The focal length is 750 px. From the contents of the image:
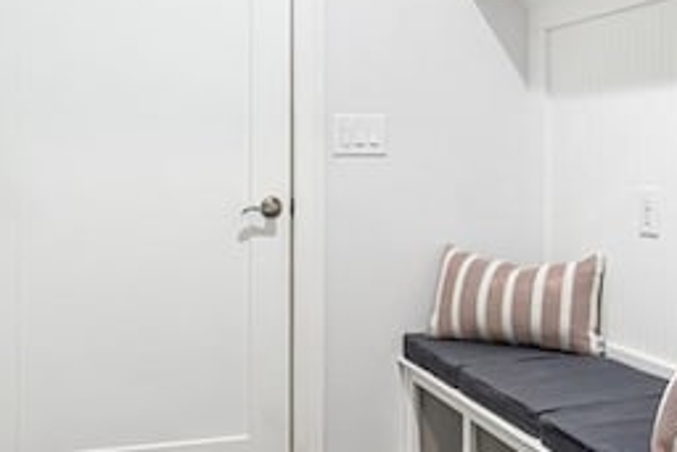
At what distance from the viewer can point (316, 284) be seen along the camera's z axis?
2406 mm

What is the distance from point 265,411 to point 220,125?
0.91 meters

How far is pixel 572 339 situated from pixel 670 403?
810mm

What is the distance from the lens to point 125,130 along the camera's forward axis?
7.08 feet

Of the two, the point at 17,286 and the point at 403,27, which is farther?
the point at 403,27

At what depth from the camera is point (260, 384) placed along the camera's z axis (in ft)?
7.88

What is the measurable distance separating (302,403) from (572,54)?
1.42 m

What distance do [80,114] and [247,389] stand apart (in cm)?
100

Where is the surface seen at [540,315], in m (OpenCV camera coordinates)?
(0.58, 0.25, 2.37)

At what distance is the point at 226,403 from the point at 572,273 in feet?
3.70

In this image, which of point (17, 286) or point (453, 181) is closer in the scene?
point (17, 286)

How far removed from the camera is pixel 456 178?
260 cm

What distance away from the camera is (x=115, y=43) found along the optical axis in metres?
2.11

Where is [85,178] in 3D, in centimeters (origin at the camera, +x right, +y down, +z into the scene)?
(-76, -14, 214)

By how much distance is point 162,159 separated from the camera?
7.26 feet

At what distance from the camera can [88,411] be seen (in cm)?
221

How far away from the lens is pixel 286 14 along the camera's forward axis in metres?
2.30

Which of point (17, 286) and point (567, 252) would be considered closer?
point (17, 286)

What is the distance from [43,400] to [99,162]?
71cm

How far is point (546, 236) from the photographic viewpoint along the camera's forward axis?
270 centimetres

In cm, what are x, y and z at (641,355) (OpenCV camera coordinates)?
(83, 35, 228)
